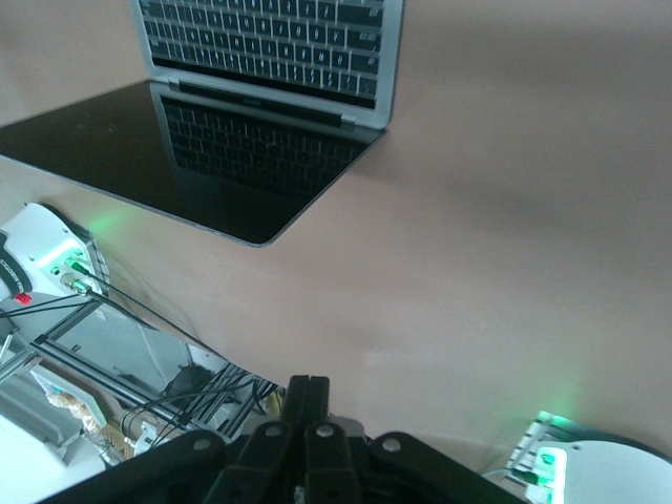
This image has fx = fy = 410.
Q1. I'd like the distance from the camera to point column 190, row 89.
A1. It's 45.5 centimeters away.

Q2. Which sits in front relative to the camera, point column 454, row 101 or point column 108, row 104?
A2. Point column 454, row 101 is nearer the lens.

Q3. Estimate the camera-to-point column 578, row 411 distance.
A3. 49.2 centimeters, roughly.

